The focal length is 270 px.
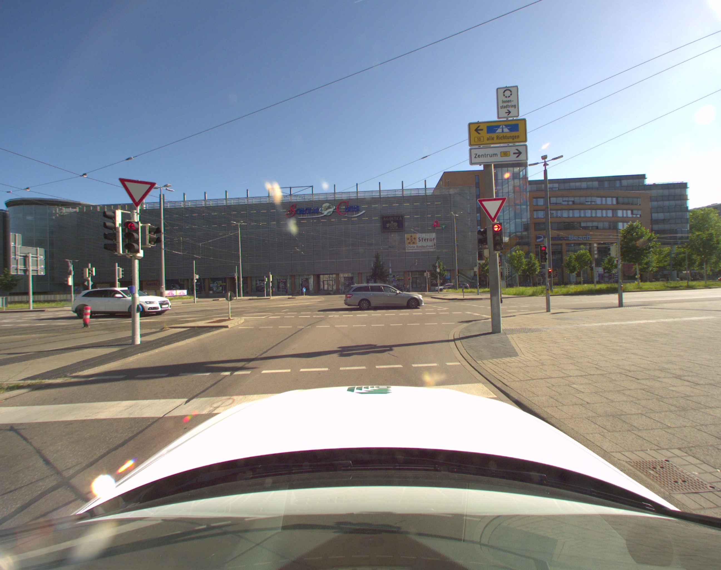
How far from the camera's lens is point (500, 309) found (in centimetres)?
1460

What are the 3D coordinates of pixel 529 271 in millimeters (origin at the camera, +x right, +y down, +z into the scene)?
(33708, -2360, 55600)

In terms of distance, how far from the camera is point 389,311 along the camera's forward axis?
48.5 ft

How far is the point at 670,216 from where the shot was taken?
7309 cm

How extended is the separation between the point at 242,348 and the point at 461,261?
6115 cm

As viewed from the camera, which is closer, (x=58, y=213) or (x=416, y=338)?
(x=416, y=338)

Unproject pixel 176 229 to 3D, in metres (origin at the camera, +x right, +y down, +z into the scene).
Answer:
(-45.72, -12.91, 65.15)

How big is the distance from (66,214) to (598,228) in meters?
135

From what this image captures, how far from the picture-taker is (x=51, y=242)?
67.3 meters

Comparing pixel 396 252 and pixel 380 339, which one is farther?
pixel 396 252

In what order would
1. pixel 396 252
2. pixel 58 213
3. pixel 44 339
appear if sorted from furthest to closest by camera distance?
pixel 58 213 > pixel 396 252 > pixel 44 339

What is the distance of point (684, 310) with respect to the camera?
10.5 metres

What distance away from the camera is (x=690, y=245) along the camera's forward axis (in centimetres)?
2999

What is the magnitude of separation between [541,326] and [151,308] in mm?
18764

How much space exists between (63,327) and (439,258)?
51.5 m

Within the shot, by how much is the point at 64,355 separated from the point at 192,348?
2.51 m

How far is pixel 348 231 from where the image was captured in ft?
207

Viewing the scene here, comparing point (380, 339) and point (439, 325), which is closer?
point (380, 339)

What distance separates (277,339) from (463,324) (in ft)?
22.0

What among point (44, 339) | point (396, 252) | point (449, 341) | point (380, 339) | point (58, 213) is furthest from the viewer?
point (58, 213)

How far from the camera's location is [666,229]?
2872 inches

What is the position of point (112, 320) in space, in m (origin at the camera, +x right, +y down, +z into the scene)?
(-12.86, 1.87, 13.70)

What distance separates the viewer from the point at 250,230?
215 ft
